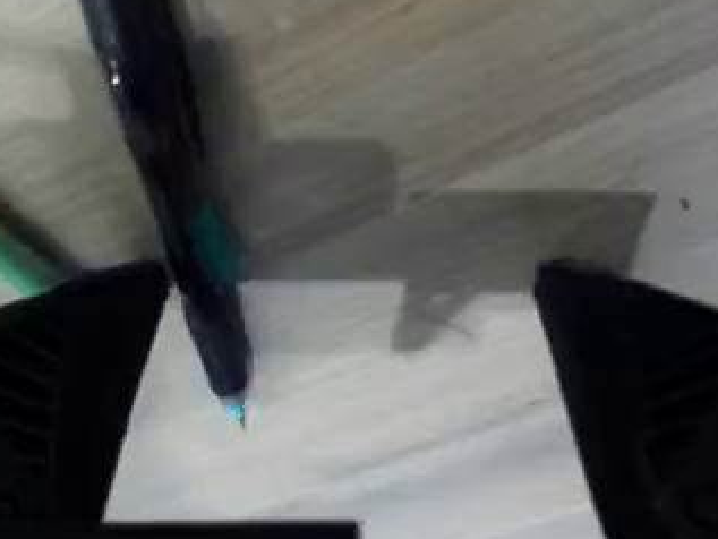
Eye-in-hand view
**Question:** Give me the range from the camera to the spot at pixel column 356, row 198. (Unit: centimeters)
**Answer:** 19.1 centimeters

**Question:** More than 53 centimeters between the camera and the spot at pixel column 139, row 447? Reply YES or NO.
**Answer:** NO

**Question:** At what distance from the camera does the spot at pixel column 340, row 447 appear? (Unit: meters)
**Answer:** 0.256 meters

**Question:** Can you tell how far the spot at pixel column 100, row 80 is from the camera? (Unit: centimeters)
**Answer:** 16.9 centimeters

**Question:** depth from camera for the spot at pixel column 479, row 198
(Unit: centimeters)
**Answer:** 19.1 centimeters

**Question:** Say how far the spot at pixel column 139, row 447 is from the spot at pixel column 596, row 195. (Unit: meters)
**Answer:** 0.155 meters

